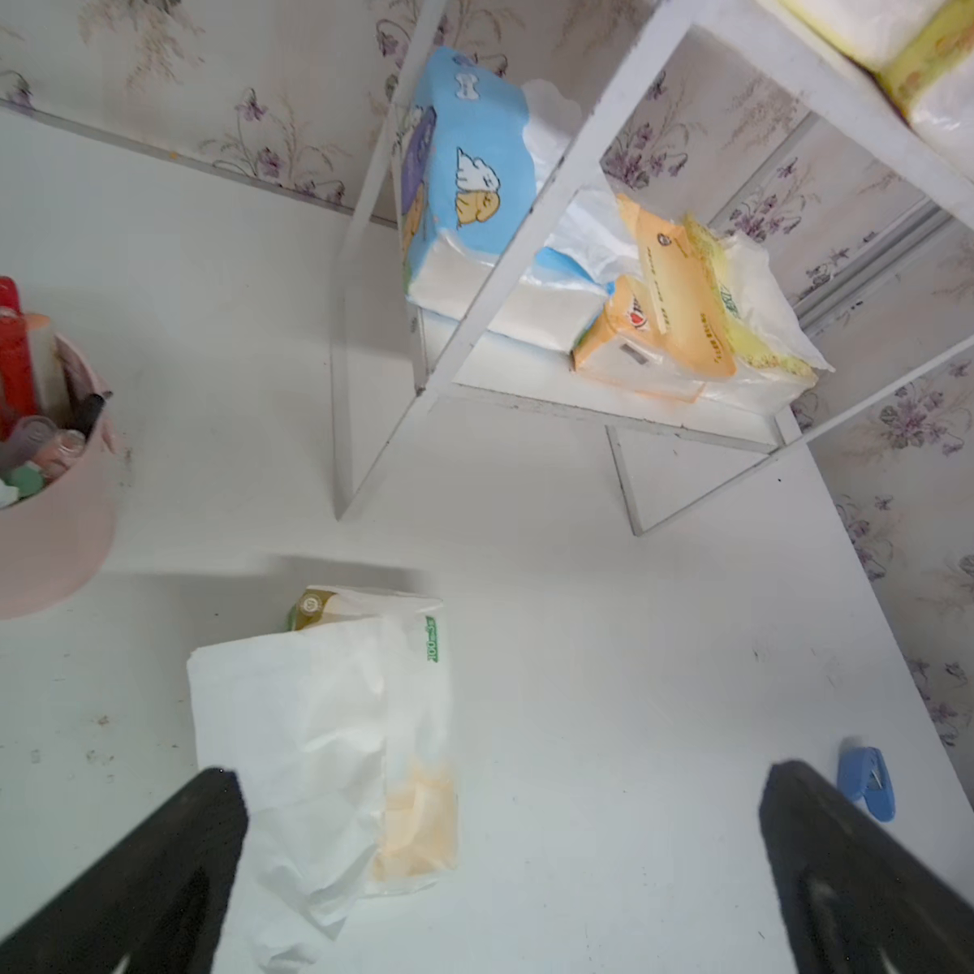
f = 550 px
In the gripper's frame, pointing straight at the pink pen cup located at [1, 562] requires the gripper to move down.
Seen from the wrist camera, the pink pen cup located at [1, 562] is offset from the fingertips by 21cm left.
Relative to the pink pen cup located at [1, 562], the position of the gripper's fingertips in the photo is lower.
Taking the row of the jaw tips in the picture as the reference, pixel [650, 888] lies below it.
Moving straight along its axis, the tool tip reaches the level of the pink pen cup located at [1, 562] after 12cm.
